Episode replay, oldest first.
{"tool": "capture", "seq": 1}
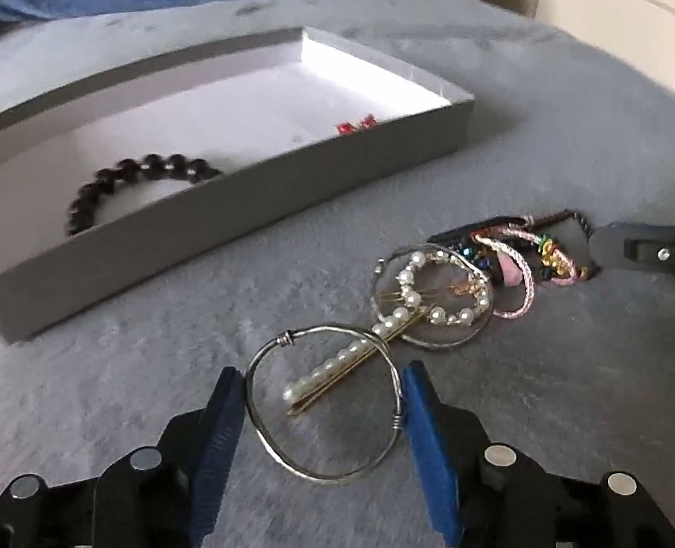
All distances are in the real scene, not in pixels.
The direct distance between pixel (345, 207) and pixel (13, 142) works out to 24.2 cm.
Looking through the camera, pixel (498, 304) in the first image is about 17.2 cm away.
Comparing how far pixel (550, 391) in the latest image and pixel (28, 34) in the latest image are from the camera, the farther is pixel (28, 34) in the latest image.
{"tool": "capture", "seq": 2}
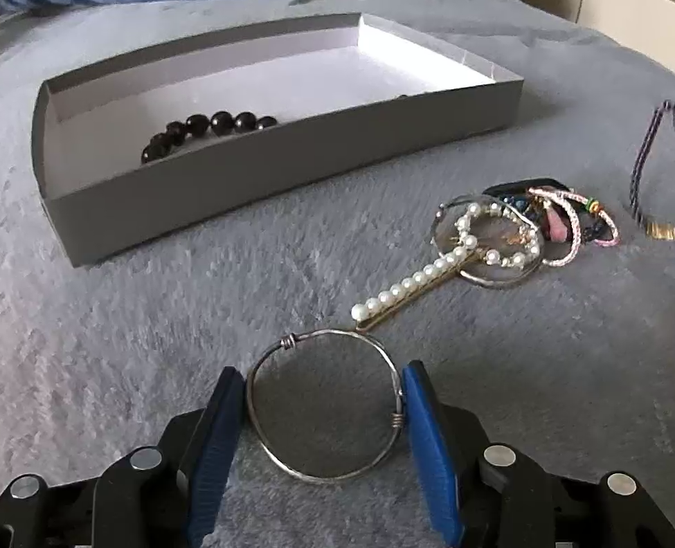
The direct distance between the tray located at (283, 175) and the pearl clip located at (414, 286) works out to 7.9 cm.
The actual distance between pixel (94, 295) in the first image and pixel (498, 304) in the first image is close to 16.7 cm.
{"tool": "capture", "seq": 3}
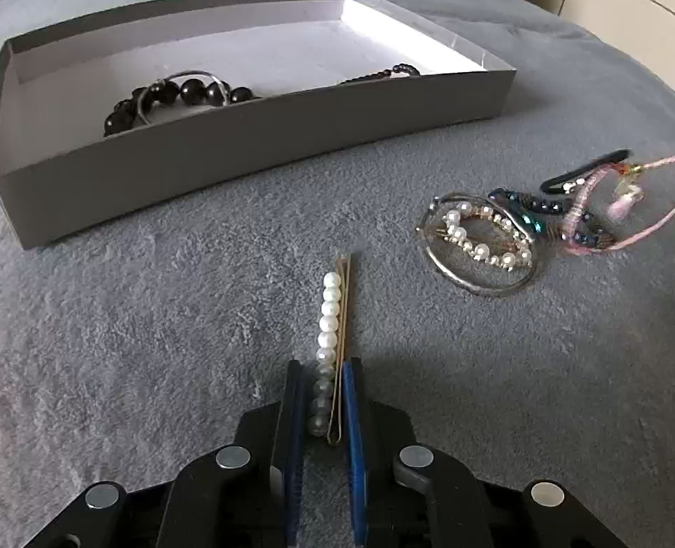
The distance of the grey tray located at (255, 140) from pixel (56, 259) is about 8.9 cm.
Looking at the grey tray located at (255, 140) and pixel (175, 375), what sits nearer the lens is pixel (175, 375).
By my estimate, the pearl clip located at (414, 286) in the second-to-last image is 15.5 cm from the camera.
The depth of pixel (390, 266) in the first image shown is 18.3 cm.
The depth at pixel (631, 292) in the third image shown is 16.6 cm.
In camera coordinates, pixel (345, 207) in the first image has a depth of 21.1 cm.
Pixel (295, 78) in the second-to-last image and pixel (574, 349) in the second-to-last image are 26.9 cm apart.
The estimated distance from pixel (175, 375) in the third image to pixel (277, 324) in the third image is 3.5 cm.
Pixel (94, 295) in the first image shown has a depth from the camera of 15.0 cm.
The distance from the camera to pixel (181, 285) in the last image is 13.2 cm.
